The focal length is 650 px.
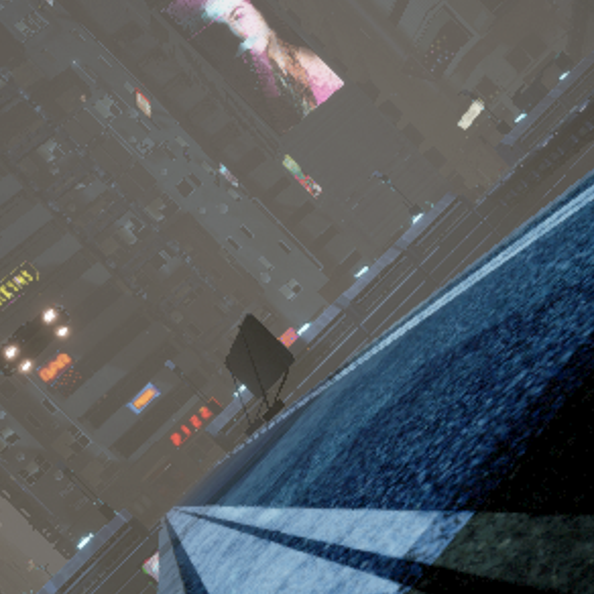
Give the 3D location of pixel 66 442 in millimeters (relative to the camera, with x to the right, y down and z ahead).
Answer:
(-17180, 11084, 47722)

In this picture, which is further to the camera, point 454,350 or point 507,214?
point 507,214

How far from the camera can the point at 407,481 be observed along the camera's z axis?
90.5 inches

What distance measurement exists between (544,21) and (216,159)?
4295 centimetres

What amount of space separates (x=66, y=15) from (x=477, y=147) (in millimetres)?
47705

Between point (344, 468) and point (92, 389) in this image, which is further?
point (92, 389)

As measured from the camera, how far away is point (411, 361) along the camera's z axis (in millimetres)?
4987

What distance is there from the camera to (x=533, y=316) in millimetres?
2908

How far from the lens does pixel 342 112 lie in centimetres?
5940

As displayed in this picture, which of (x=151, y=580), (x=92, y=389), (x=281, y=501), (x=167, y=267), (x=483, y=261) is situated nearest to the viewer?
(x=281, y=501)

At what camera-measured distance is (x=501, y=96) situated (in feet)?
246

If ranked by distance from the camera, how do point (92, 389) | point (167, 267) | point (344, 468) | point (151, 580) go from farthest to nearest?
point (167, 267), point (92, 389), point (151, 580), point (344, 468)

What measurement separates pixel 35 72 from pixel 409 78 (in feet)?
146

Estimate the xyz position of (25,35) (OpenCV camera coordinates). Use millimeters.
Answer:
(-21856, -20397, 57236)

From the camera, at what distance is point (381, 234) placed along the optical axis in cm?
5660

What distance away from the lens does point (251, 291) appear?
58.0m

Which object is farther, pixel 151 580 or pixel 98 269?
pixel 98 269

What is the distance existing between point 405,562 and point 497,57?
8133cm

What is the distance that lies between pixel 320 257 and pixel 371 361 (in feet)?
165

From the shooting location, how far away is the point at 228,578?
3.61m

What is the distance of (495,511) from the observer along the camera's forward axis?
1485 mm

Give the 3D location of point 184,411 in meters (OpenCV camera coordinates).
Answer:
(-8.25, 8.68, 47.13)

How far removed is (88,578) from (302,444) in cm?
3319
